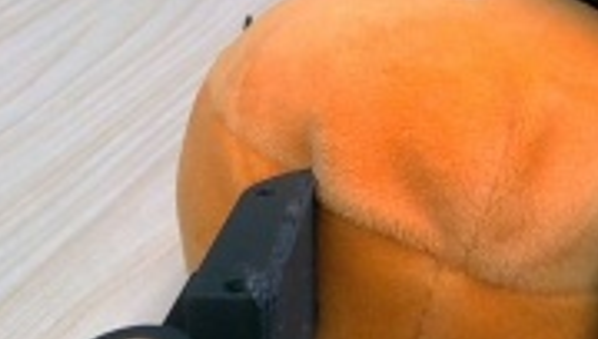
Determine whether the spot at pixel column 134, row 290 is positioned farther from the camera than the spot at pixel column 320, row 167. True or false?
true

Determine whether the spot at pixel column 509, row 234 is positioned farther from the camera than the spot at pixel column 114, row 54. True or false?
false

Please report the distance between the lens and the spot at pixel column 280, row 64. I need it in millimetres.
The depth of the spot at pixel column 280, row 64 is 101 millimeters.

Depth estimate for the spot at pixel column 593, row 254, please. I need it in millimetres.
The distance from the camera to the spot at pixel column 593, row 254 is 82 millimeters.

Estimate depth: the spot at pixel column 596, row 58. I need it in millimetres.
Measured from the camera, the spot at pixel column 596, row 58 is 88 millimeters away.

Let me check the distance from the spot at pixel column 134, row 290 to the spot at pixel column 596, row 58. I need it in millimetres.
As the crow flies, the spot at pixel column 134, row 290 to the spot at pixel column 596, row 58 is 162 millimeters.

